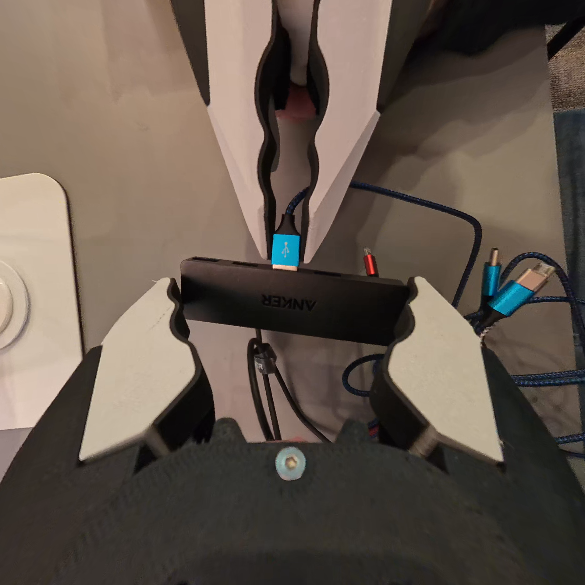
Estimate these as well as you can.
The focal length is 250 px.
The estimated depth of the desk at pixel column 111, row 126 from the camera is 0.22m.
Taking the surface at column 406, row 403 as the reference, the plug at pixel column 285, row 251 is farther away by 0.05m.
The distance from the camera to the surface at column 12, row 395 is 0.22m.
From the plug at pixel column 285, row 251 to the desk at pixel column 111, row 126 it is 0.23m.
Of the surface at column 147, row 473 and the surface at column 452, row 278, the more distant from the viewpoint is the surface at column 452, row 278.
